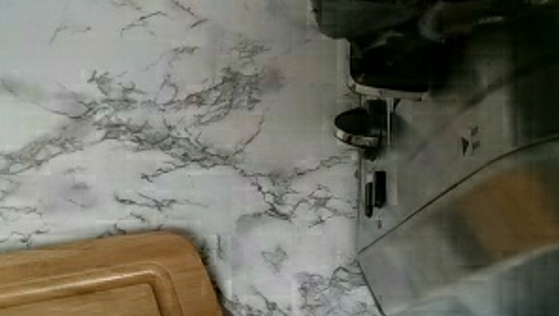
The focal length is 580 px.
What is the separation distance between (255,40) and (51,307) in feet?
0.581

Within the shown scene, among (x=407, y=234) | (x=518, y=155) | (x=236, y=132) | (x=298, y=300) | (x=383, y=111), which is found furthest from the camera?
(x=236, y=132)

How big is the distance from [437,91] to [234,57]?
163 millimetres

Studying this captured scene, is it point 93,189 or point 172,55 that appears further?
point 172,55

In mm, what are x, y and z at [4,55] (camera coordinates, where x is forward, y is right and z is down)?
(314, -148, -55)

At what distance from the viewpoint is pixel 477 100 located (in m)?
0.164

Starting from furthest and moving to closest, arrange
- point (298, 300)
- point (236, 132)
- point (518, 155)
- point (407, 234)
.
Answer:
point (236, 132) → point (298, 300) → point (407, 234) → point (518, 155)

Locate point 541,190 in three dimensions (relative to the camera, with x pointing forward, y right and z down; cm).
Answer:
(14.6, 6.5, 0.8)

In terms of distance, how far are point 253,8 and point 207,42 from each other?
3.5cm

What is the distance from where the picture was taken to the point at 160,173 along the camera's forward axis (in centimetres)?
30.1

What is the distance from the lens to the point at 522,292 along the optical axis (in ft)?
0.670

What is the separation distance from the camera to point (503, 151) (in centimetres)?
15.1

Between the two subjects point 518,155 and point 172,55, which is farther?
point 172,55

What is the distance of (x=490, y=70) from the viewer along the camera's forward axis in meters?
0.161

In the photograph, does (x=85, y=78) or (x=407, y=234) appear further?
(x=85, y=78)

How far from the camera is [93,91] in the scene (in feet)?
1.025

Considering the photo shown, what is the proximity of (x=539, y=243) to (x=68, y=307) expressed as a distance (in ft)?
0.643

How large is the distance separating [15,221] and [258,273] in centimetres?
12.1

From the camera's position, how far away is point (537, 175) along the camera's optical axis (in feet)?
0.476

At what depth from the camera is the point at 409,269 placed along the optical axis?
0.721 feet

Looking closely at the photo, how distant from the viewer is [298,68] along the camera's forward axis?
1.087ft

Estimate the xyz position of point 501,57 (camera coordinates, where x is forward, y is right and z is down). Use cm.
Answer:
(15.8, 6.0, -2.7)

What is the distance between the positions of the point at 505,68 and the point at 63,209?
8.64 inches
